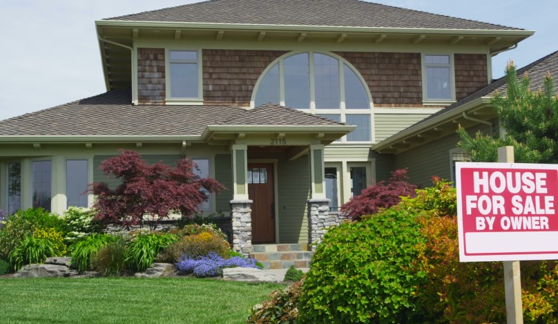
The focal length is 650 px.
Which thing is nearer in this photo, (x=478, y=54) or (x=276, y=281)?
(x=276, y=281)

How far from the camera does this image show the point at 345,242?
5680 mm

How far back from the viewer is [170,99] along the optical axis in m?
19.0

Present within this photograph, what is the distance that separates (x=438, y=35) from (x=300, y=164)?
583 centimetres

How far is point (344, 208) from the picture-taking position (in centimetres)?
1672

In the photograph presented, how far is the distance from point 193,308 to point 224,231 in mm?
7841

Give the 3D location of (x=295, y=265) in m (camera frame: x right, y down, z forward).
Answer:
(0.38, 2.42, 15.11)

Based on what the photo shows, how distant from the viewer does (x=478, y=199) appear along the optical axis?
4036 millimetres

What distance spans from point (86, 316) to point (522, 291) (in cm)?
578

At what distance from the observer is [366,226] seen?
5.82 meters

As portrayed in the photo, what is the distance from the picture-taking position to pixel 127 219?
15411 mm

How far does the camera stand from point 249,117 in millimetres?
15901

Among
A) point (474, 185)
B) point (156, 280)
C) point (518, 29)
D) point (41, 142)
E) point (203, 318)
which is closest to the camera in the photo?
point (474, 185)

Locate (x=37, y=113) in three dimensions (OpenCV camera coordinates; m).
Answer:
(-6.70, -1.34, 18.09)

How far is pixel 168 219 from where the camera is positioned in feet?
54.6

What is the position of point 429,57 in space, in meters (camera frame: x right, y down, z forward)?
(4.70, -3.25, 20.16)

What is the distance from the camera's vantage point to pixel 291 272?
40.4 feet

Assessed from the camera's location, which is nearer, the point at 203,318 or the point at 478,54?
the point at 203,318

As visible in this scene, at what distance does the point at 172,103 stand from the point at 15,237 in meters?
6.22

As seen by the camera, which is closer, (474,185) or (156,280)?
(474,185)

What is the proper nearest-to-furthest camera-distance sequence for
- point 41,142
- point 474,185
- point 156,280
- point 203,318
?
1. point 474,185
2. point 203,318
3. point 156,280
4. point 41,142

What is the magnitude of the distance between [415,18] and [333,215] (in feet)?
24.0

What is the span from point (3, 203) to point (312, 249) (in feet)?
27.4
